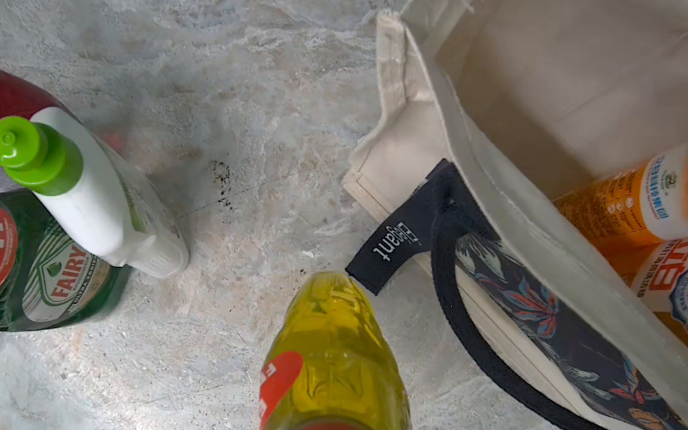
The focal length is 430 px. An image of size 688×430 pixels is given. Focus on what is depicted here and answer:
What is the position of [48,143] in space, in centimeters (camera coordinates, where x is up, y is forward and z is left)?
(3.1, 20.2, 14.1)

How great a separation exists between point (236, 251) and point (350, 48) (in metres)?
0.22

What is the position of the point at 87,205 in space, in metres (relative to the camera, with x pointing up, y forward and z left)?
(0.004, 0.227, 0.139)

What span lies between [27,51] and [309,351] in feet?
1.47

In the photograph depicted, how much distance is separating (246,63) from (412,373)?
0.32 metres

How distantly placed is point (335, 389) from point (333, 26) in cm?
40.5

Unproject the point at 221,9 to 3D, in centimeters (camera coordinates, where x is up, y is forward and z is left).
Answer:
(18.4, 43.6, 12.1)

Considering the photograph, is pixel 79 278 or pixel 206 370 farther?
pixel 206 370

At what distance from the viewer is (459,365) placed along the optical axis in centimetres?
39.3

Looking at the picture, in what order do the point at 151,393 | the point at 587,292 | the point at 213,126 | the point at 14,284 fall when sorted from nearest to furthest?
the point at 587,292, the point at 14,284, the point at 151,393, the point at 213,126

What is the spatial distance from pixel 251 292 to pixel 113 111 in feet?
0.68

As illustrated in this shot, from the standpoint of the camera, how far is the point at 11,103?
26.1 cm

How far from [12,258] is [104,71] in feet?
0.80

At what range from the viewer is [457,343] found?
1.301 ft

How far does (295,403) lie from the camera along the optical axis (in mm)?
99

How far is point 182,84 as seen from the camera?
1.368 feet

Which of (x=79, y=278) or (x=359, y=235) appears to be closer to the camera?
(x=79, y=278)

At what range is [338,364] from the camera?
0.11 meters

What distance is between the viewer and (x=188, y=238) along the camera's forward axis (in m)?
0.39

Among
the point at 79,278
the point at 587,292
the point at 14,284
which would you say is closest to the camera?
the point at 587,292

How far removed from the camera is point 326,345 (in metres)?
0.12

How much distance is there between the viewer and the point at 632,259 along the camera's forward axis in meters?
0.31

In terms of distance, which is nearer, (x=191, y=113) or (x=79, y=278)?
(x=79, y=278)
